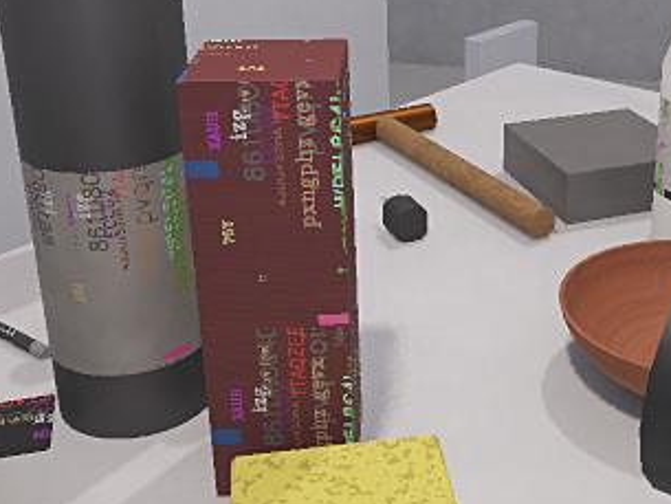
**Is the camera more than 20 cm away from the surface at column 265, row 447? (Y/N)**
Y.

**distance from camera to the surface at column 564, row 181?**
80.9 cm.

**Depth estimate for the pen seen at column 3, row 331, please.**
70.5 cm.

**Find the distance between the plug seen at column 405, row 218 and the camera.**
79.6 cm.

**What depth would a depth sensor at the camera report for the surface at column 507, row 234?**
81.1 cm.

